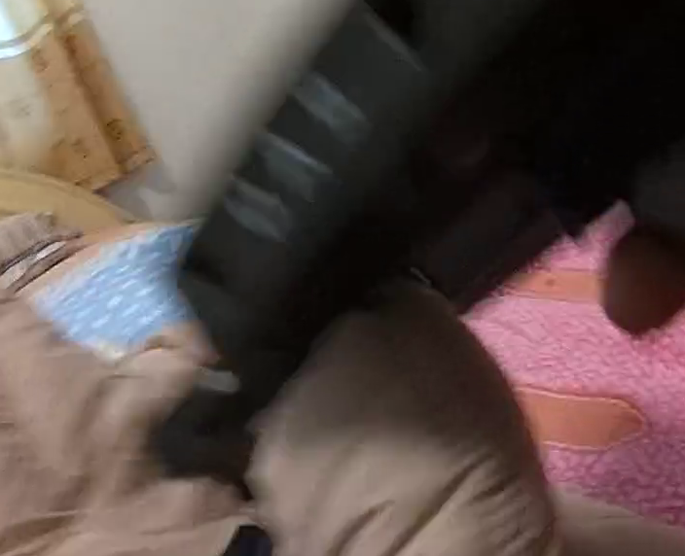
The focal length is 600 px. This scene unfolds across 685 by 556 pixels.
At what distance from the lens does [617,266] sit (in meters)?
0.093

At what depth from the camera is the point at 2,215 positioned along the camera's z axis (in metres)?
1.581

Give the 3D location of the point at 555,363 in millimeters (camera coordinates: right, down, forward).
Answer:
(112, 42, 298)

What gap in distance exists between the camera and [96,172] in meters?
1.778

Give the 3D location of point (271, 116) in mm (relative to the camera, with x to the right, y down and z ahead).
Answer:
(-9, -20, 72)

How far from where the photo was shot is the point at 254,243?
0.075 metres

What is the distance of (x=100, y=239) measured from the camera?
1.438m

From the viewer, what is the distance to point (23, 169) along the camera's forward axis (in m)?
1.654

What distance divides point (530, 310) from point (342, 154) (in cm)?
30.9

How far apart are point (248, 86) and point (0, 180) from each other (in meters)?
0.888

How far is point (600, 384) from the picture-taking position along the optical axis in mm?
269

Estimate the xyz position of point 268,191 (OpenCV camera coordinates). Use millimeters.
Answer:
(-9, -11, 73)

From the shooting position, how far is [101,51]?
5.747ft

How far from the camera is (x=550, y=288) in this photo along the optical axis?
0.370 m
